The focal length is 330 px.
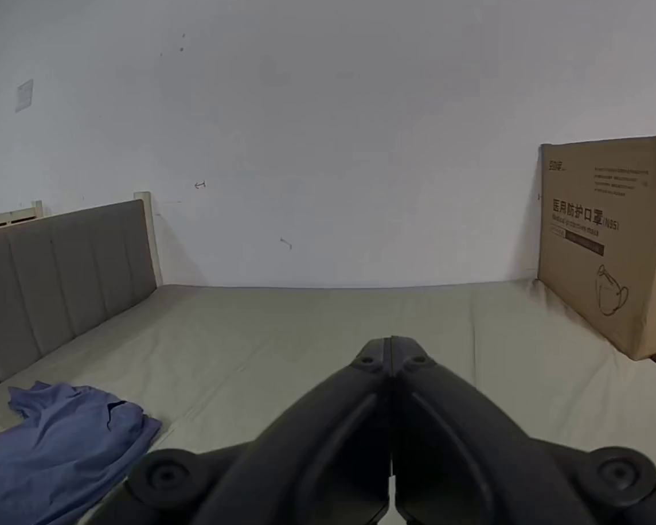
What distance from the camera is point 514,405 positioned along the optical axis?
492 mm

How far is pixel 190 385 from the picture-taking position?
25.65 inches

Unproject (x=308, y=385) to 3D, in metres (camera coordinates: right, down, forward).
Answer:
(-0.046, 0.252, 0.645)

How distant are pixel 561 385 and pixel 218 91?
1.34 m

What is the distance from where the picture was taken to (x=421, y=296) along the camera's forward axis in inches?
40.50

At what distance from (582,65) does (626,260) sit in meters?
0.79

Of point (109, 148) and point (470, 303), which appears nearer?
point (470, 303)

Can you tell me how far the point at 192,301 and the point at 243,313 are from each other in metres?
0.25

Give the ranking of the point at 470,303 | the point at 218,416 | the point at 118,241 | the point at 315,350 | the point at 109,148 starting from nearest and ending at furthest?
the point at 218,416 < the point at 315,350 < the point at 470,303 < the point at 118,241 < the point at 109,148

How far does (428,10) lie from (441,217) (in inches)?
28.82

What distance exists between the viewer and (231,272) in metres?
1.25

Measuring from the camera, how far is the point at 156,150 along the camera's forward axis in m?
1.17

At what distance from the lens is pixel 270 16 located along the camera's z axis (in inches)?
36.89

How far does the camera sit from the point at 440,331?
0.80 m

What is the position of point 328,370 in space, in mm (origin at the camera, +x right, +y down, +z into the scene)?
(-5, 236, 693)

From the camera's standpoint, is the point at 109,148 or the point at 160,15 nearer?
the point at 160,15

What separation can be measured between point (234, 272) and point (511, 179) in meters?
1.07

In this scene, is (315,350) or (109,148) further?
(109,148)

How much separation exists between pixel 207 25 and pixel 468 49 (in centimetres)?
98.6

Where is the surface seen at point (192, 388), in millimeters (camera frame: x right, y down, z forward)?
(-292, 271, 641)

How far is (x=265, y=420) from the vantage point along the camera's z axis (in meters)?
0.55

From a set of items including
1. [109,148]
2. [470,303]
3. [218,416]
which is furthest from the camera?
[109,148]

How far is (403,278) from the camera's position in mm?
1130
